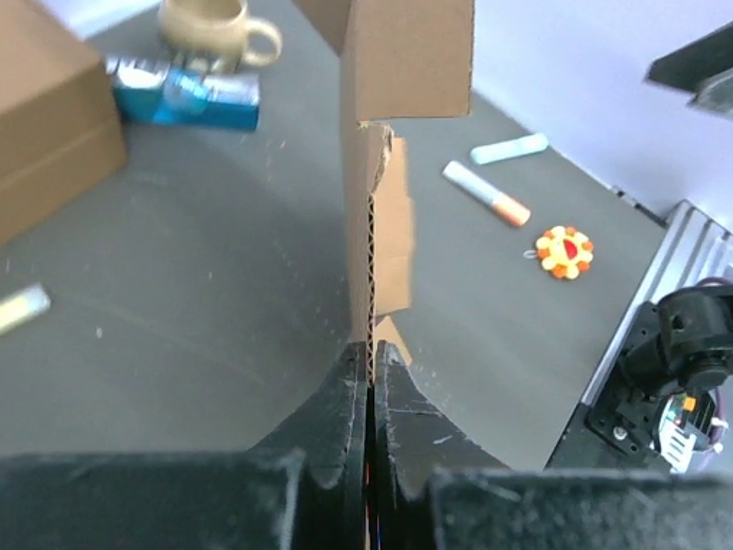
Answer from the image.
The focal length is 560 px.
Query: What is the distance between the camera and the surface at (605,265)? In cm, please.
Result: 70.3
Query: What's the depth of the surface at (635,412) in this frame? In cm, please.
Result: 59.2
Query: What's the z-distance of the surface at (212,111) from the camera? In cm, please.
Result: 63.4
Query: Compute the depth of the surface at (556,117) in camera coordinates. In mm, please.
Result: 815
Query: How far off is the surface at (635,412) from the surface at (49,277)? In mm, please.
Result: 601
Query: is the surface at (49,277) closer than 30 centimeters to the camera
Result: nope
